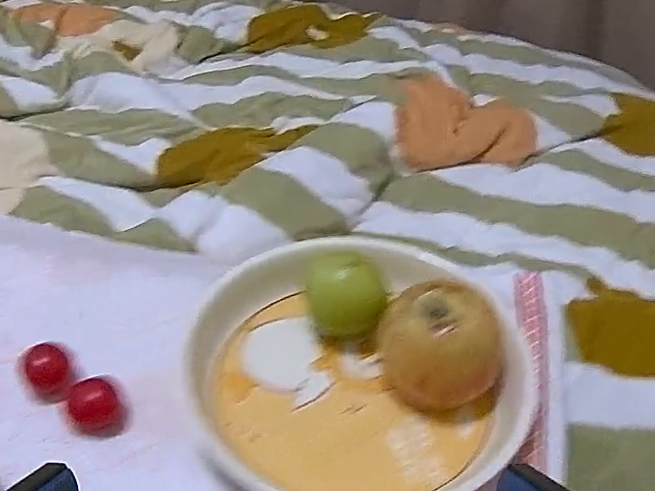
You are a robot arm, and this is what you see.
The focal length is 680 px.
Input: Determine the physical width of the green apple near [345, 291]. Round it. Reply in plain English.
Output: It's about 5 cm across.
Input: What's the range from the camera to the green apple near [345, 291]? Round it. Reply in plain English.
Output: The camera is 39 cm from the green apple near [345, 291].
